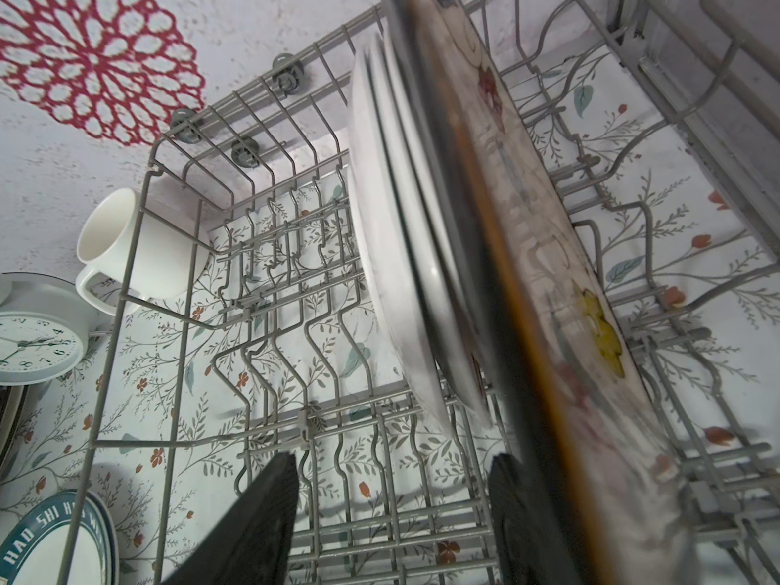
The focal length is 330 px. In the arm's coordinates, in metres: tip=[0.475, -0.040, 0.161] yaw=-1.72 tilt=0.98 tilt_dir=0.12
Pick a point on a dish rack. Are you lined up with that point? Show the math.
Dish rack: pixel (250, 135)
Spot straight below the gripper: (476, 470)
Error right in the image ~ -0.204 m
Error up in the image ~ 0.303 m
Image right, in the arm's axes = (cos(yaw), sin(yaw)) = (cos(-1.72), sin(-1.72)) = (-0.149, -0.989)
Image up, in the arm's axes = (-sin(yaw), cos(yaw)) = (0.989, -0.149)
Move = error right * image right + error up * image up = -0.204 * (-0.149, -0.989) + 0.303 * (0.989, -0.149) = (0.330, 0.157) m
New position = tip + move = (0.475, -0.040) + (0.330, 0.157) = (0.805, 0.117) m
Length of the move = sqrt(0.330**2 + 0.157**2) = 0.365 m
Lined up (within 0.02 m)? 0.365 >= 0.02, so no
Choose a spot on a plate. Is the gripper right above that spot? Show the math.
Plate: pixel (25, 564)
Spot straight below the gripper: (476, 470)
Error right in the image ~ -0.417 m
Error up in the image ~ -0.078 m
Image right, in the arm's axes = (cos(yaw), sin(yaw)) = (cos(-1.72), sin(-1.72)) = (-0.149, -0.989)
Image up, in the arm's axes = (-sin(yaw), cos(yaw)) = (0.989, -0.149)
Move = error right * image right + error up * image up = -0.417 * (-0.149, -0.989) + (-0.078) * (0.989, -0.149) = (-0.015, 0.424) m
New position = tip + move = (0.475, -0.040) + (-0.015, 0.424) = (0.460, 0.384) m
Length of the move = sqrt((-0.015)**2 + 0.424**2) = 0.424 m
Lined up (within 0.02 m)? 0.424 >= 0.02, so no
